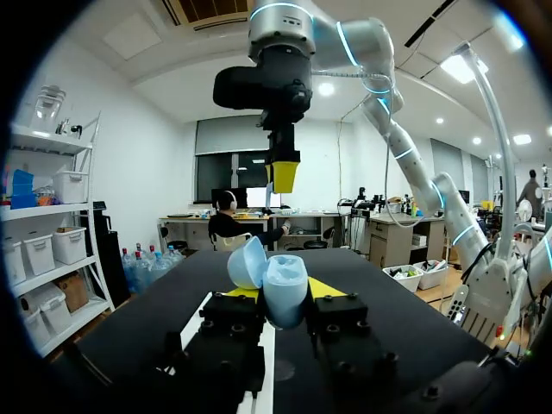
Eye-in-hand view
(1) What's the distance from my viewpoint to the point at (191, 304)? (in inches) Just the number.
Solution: 12.8
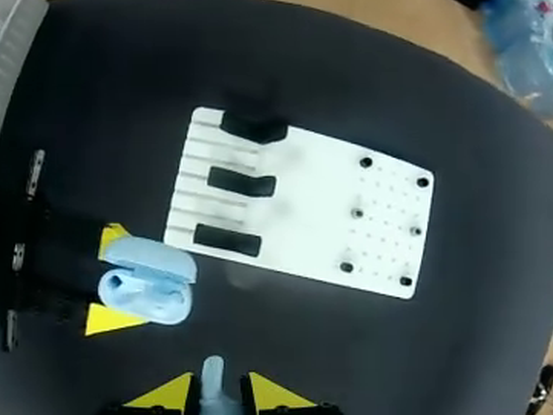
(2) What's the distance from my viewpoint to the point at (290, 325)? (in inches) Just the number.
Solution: 13.5
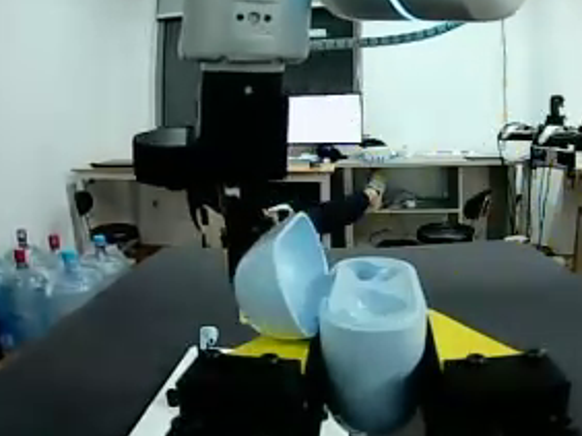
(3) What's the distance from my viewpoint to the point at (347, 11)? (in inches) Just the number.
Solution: 11.8
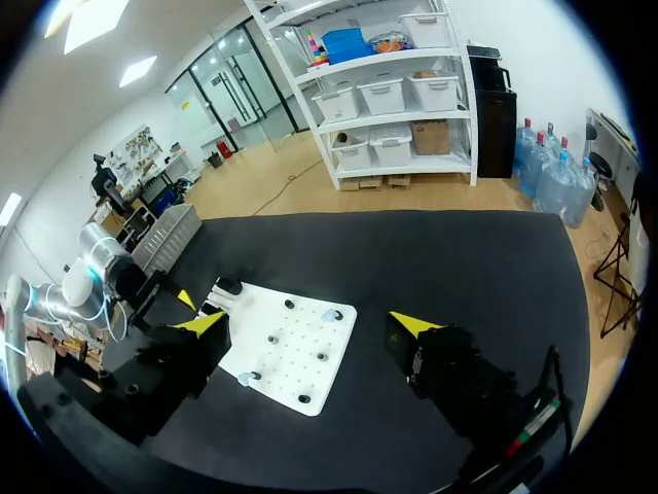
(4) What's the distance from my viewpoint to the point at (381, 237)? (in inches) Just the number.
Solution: 13.9
